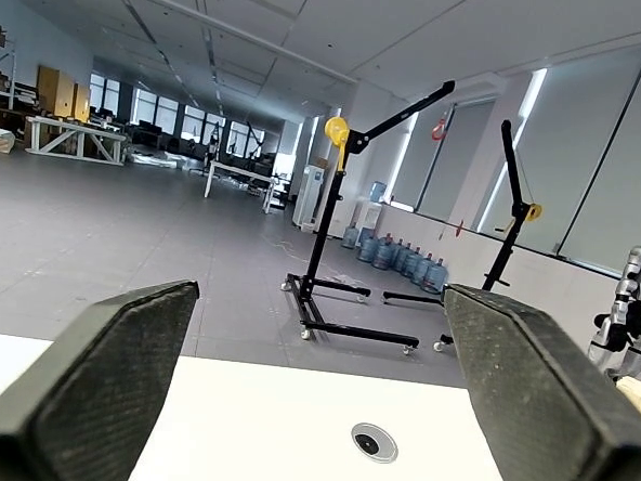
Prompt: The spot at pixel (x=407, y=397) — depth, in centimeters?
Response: It's 49.0 centimeters away.

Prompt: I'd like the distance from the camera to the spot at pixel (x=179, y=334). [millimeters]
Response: Its depth is about 87 millimeters.

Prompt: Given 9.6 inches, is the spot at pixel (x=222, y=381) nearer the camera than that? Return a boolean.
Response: false

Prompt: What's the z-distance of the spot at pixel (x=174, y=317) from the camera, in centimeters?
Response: It's 8.4 centimeters away.

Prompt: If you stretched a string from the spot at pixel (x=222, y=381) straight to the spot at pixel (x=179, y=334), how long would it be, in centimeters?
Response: About 36.7 centimeters apart.

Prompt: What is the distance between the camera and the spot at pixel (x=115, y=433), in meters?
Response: 0.059 meters from the camera.

